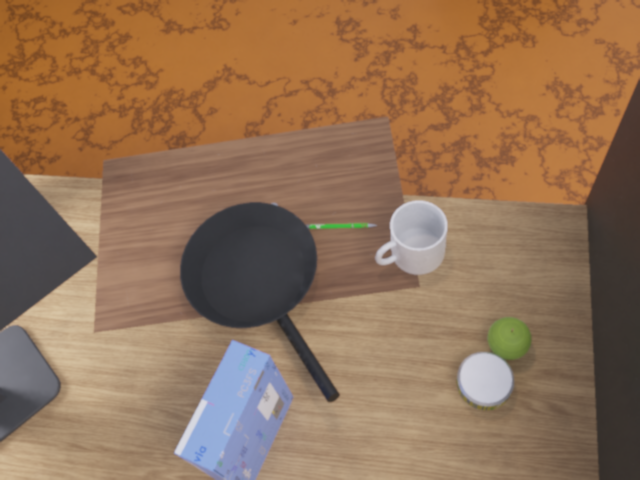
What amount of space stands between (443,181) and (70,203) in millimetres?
1140

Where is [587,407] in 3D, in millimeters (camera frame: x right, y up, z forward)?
(407, -255, 1056)

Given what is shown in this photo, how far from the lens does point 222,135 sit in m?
2.27

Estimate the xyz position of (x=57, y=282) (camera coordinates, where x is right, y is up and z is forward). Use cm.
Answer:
(-41.6, -6.7, 109.7)

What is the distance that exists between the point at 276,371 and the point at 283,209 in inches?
13.60

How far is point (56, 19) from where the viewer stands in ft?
8.57

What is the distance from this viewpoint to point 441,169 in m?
2.11

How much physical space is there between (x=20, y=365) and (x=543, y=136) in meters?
1.61

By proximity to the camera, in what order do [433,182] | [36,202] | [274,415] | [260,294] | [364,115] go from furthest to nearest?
[364,115]
[433,182]
[260,294]
[274,415]
[36,202]

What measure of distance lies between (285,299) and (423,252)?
0.828 ft

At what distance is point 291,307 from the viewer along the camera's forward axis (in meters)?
1.15

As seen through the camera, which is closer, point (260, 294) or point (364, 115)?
point (260, 294)

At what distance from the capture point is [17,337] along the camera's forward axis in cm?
121.2

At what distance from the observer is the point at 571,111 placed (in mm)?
2152

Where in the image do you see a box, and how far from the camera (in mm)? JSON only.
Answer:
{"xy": [237, 416], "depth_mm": 893}

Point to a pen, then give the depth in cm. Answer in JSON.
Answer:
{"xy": [339, 226], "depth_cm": 124.3}

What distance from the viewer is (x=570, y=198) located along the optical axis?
6.605 ft

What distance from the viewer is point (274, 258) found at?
1232 mm

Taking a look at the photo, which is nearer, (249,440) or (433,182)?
(249,440)
